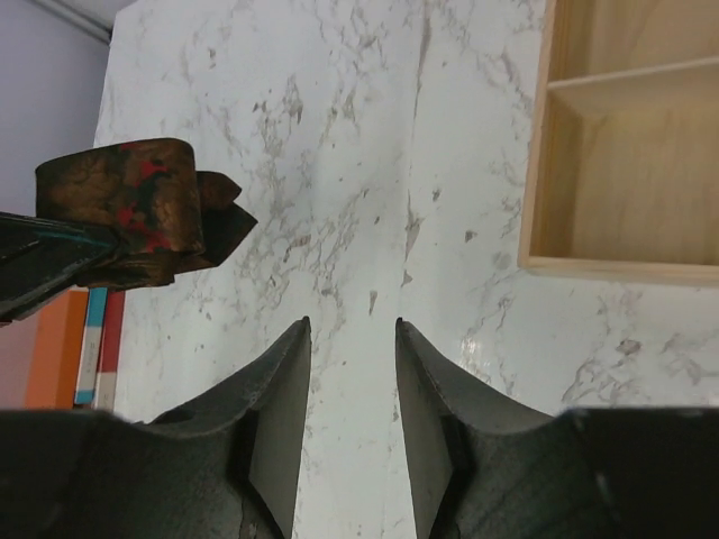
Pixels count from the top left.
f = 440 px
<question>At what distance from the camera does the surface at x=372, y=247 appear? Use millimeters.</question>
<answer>380mm</answer>
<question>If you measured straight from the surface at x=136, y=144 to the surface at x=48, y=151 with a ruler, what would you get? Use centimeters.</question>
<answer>60.8cm</answer>
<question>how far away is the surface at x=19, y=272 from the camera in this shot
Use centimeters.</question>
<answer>24.3cm</answer>
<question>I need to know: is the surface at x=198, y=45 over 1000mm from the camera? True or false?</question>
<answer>False</answer>
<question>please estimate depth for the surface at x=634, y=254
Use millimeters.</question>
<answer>268mm</answer>
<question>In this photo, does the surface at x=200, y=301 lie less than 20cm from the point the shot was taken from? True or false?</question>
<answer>False</answer>
